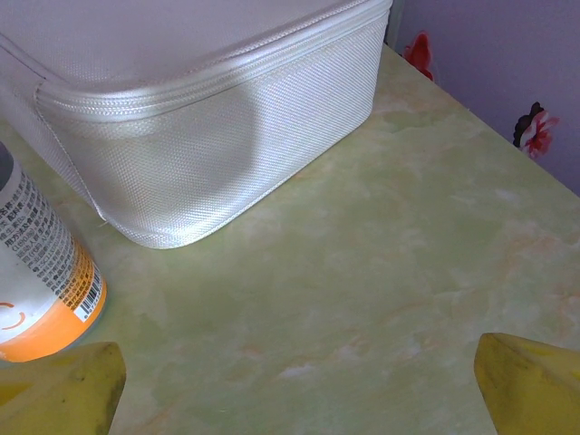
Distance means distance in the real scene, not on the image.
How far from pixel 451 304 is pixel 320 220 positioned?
0.278ft

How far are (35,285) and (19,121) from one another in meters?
0.142

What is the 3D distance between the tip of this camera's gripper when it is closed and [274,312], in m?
0.082

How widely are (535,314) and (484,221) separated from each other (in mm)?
61

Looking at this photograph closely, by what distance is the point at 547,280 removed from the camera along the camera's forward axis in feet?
0.612

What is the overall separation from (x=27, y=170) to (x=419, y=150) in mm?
280

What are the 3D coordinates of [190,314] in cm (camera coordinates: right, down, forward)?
(-5.0, 4.8, 17.3)

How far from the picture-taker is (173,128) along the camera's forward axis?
150mm

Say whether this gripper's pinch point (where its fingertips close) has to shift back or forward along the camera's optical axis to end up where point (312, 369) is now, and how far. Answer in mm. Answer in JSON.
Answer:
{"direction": "forward", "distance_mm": 63}

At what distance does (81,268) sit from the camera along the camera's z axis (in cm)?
15.3

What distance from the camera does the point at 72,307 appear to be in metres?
0.150

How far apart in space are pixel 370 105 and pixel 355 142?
0.036m

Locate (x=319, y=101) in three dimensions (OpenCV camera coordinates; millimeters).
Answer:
(16, -71, 215)

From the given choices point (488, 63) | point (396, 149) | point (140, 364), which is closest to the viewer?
point (140, 364)

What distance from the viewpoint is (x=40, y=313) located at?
13.8cm

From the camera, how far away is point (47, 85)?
5.83 inches

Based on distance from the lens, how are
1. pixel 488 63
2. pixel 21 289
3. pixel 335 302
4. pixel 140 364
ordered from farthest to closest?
pixel 488 63 → pixel 335 302 → pixel 140 364 → pixel 21 289

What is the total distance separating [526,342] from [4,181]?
0.160 metres

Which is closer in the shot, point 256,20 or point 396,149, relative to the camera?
point 256,20

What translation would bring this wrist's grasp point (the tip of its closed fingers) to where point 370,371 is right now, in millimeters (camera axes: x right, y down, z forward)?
(33, 31, 62)

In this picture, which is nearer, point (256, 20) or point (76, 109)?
point (76, 109)

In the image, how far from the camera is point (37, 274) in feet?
0.427

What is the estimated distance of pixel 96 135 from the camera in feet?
0.475

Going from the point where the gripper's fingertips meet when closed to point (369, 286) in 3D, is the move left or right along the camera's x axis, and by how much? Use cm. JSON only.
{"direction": "right", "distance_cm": 3.8}

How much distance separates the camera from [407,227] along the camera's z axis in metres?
0.211

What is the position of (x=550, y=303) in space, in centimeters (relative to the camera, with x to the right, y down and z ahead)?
(13.1, 4.3, 17.8)
